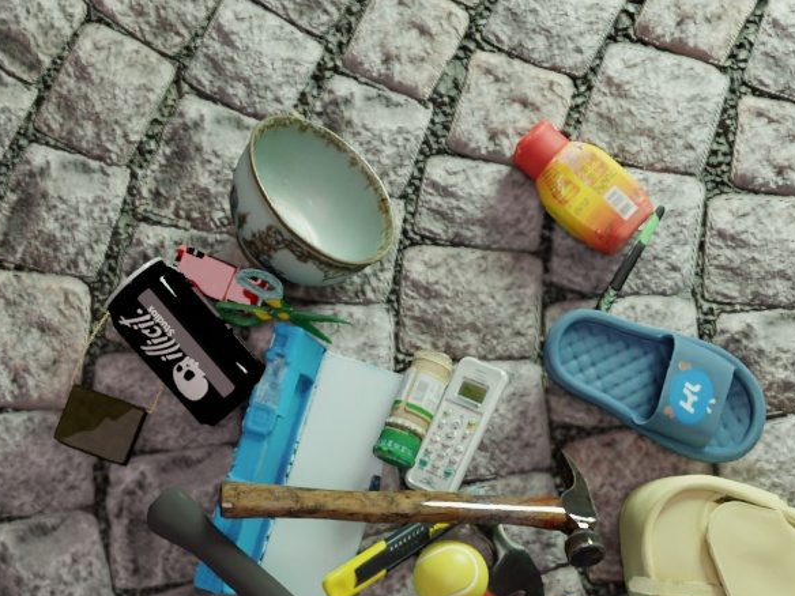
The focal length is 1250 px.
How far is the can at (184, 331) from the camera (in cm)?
113.6
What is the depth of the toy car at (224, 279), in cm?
117.2
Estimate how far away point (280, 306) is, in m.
1.125
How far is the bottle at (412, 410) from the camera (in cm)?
114.2
